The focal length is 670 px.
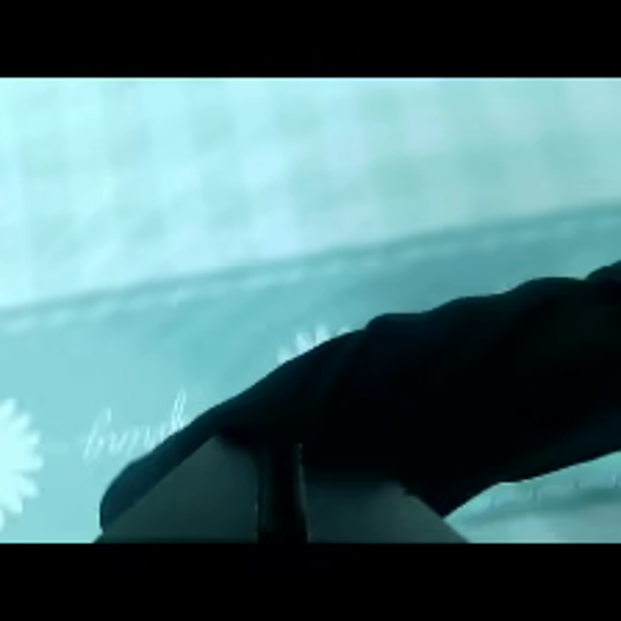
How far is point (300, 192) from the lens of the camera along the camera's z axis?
59.9 cm

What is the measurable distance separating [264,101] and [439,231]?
0.663ft

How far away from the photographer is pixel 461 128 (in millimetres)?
609

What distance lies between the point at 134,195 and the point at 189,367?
0.165 metres

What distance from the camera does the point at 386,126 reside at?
0.611m

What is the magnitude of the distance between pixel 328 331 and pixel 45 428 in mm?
255

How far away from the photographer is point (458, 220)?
1.939ft

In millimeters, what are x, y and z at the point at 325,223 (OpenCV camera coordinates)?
(32, -87, 593)

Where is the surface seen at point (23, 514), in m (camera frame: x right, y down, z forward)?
(-0.222, 0.162, 0.557)

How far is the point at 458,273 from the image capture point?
1.906 feet

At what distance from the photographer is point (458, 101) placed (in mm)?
615

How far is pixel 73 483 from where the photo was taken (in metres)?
0.560

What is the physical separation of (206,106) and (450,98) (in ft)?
0.742

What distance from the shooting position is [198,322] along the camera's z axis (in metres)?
0.579

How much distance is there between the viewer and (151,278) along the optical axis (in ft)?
1.926

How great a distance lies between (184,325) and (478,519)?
29.6 cm

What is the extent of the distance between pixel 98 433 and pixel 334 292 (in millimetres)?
235

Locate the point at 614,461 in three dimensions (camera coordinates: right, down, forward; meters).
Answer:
(0.269, 0.117, 0.552)
